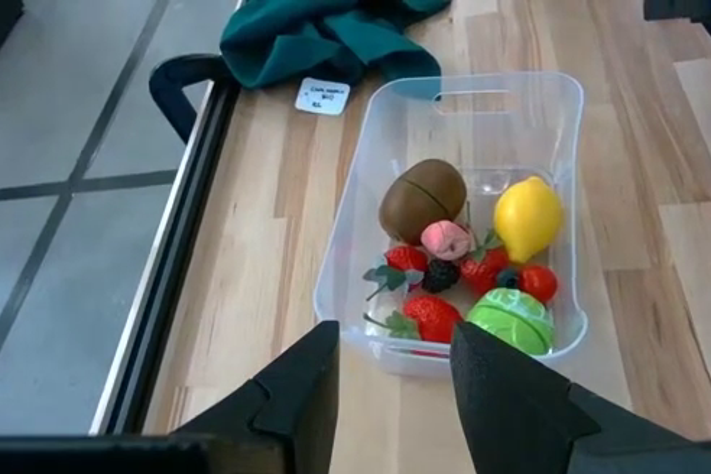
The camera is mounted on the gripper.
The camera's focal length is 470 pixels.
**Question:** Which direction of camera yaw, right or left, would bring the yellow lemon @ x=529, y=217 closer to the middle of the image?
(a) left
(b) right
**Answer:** b

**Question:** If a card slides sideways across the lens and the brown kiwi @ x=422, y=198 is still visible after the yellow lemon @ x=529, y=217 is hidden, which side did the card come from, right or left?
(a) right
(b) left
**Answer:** a

